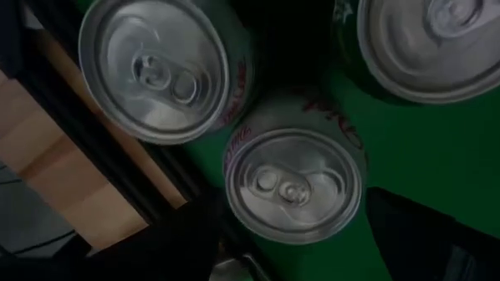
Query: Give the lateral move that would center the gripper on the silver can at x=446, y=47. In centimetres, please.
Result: 4.6 cm right
